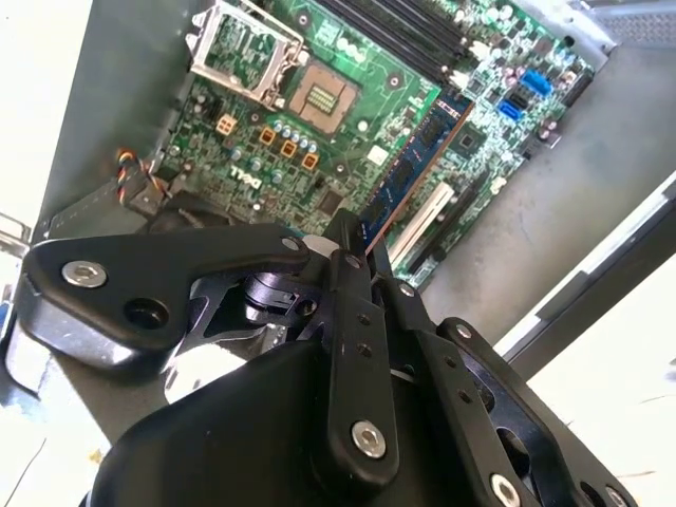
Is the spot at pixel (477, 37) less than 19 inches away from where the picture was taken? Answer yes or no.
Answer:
Yes
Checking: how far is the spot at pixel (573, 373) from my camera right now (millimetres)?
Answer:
672 millimetres
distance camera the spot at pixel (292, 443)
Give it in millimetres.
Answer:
65 millimetres
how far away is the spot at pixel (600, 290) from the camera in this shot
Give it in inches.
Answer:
7.8 inches
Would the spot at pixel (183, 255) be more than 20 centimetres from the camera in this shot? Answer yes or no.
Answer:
No
